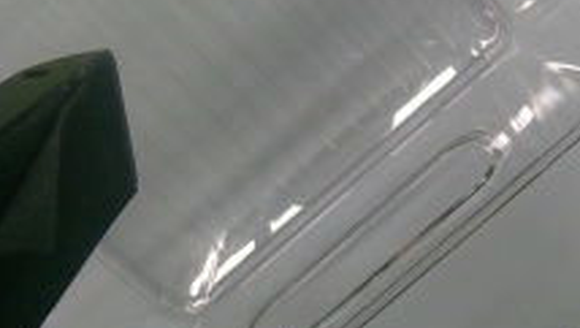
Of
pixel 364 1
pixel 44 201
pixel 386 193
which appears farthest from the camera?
pixel 386 193

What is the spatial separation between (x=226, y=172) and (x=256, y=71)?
3.5 cm

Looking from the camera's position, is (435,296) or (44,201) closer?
(44,201)

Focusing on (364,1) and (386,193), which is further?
(386,193)

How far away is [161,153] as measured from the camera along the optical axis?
7.88 inches

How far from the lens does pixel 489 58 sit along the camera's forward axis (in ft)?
0.615

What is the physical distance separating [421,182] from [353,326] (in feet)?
0.195

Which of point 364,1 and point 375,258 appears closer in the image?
point 364,1

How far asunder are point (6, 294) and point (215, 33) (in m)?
0.129

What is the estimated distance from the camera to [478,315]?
21.8 centimetres

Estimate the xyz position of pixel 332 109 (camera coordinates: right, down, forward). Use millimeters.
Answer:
(14, -18, 194)

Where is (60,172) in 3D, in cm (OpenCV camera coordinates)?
(-2.7, 0.1, 7.9)

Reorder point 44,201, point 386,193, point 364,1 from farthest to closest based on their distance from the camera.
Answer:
point 386,193 > point 364,1 > point 44,201

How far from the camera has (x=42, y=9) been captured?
18.7 cm

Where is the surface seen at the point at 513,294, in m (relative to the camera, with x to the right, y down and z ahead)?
(0.084, 0.049, 0.215)

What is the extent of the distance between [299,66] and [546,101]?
0.086m

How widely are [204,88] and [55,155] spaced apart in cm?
11.8

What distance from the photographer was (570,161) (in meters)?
0.198

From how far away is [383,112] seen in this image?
0.637 ft

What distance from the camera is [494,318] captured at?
0.219m

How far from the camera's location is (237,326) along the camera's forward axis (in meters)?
0.220

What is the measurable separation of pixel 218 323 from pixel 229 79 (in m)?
0.087

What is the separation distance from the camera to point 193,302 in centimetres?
21.7
